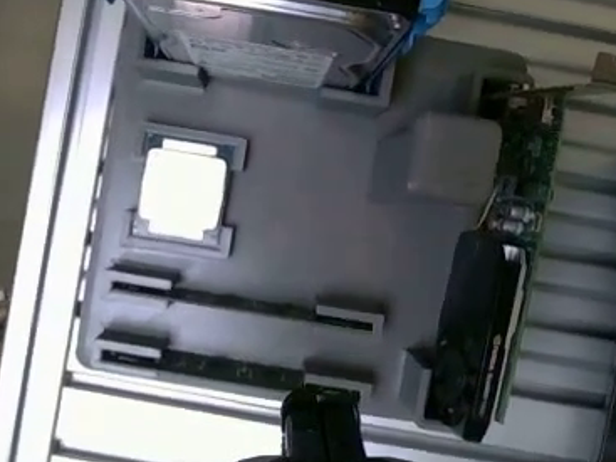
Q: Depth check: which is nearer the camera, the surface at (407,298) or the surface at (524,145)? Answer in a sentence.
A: Between the surface at (407,298) and the surface at (524,145), the one that comes first in depth is the surface at (524,145).
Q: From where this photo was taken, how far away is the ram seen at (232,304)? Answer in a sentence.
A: Looking through the camera, the ram seen at (232,304) is about 34.2 cm away.
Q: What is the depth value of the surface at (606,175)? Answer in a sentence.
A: The camera is separated from the surface at (606,175) by 37.4 cm.
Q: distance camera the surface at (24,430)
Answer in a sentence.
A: Along the camera's viewing axis, the surface at (24,430) is 36.2 cm out.
